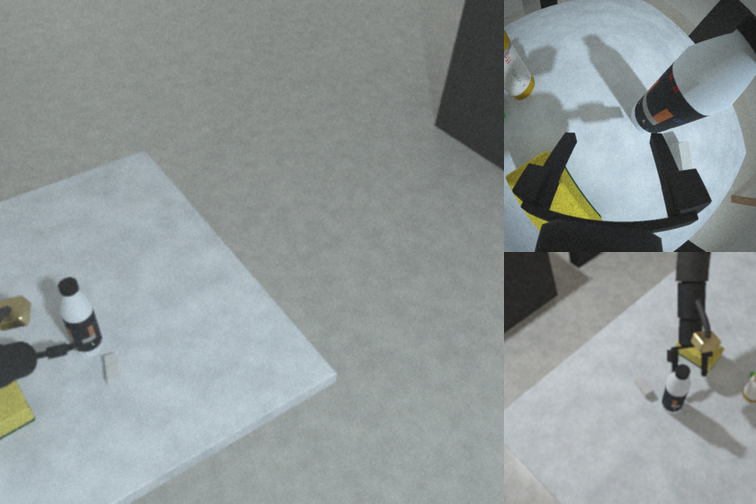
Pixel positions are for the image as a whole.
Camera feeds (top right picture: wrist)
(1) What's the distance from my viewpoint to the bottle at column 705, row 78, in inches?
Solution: Close to 1.9 inches.
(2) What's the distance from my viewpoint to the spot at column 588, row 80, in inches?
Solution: Close to 6.0 inches.
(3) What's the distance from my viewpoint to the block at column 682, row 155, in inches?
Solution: Close to 5.7 inches.
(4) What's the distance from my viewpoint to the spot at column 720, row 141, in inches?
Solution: Close to 8.4 inches.
